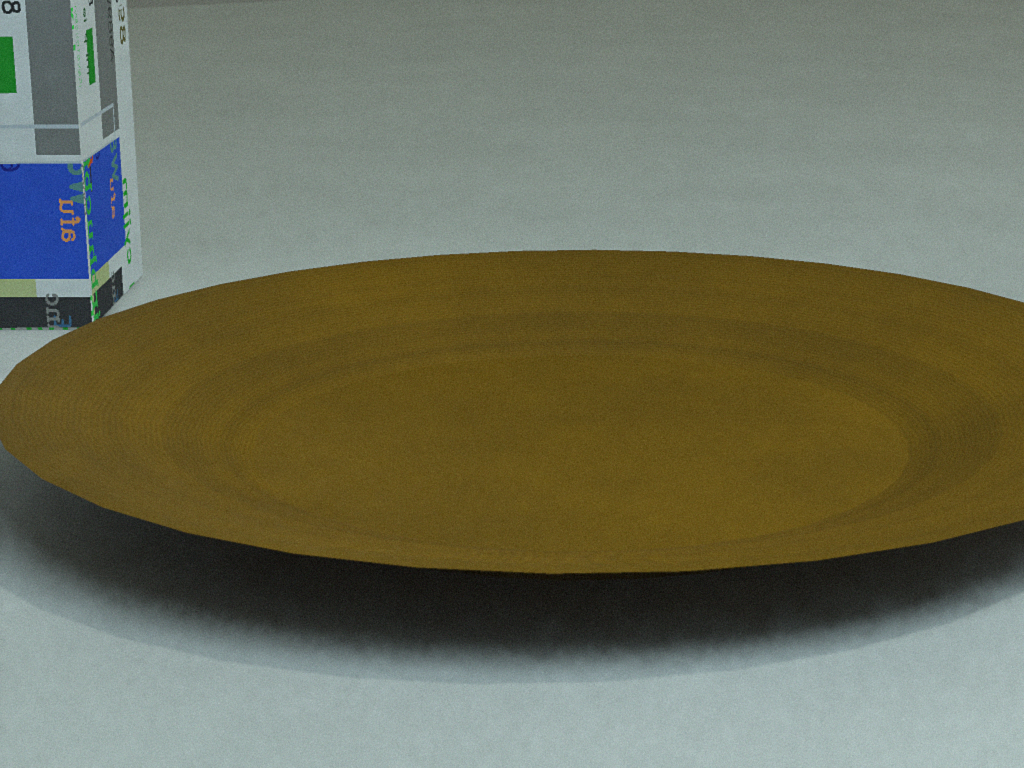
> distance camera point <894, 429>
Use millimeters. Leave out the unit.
407
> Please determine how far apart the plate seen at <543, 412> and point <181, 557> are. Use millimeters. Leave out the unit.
96
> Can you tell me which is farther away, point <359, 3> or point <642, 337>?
point <359, 3>
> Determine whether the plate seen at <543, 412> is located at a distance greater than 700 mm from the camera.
No
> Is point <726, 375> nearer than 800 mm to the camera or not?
Yes
